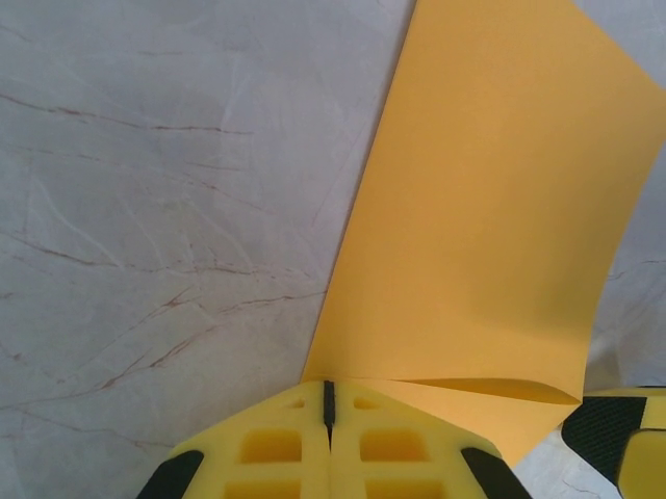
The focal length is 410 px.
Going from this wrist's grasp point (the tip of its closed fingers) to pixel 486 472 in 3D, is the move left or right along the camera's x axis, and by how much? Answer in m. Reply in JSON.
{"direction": "right", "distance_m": 0.021}

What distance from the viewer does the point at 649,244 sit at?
136 mm

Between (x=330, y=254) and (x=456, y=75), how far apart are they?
0.161ft

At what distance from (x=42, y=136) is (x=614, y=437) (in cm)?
16.5

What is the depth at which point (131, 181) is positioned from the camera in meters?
0.069

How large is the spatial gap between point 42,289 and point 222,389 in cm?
3.8

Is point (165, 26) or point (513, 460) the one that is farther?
point (513, 460)

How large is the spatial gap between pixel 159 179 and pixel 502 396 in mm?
109

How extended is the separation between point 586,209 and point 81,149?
0.128 metres

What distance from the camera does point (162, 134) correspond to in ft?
0.227

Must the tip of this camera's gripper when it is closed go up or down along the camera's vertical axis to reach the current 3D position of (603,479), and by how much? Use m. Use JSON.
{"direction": "down", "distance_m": 0.054}

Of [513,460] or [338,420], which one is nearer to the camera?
[338,420]

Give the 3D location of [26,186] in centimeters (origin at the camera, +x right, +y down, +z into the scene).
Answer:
(-4.7, -1.0, 6.3)

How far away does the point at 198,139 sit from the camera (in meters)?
0.072

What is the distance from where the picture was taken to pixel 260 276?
0.082 meters

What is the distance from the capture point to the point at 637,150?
0.404ft

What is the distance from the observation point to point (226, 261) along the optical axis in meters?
0.078

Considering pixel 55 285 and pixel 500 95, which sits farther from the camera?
pixel 500 95

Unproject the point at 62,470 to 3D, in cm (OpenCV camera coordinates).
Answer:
(-4.8, 4.0, 7.4)

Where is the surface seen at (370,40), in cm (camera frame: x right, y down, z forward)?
(0.9, -4.2, 8.1)

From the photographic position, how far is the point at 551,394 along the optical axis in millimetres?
129

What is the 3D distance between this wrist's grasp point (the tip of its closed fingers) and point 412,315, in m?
0.029

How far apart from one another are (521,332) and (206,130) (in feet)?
0.332

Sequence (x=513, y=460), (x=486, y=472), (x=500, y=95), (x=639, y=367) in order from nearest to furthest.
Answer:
(x=486, y=472), (x=500, y=95), (x=513, y=460), (x=639, y=367)

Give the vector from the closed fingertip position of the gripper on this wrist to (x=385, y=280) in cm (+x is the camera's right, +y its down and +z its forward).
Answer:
(1.3, -2.8, 0.2)

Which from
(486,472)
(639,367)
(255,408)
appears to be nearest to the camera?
(486,472)

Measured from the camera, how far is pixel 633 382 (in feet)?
0.496
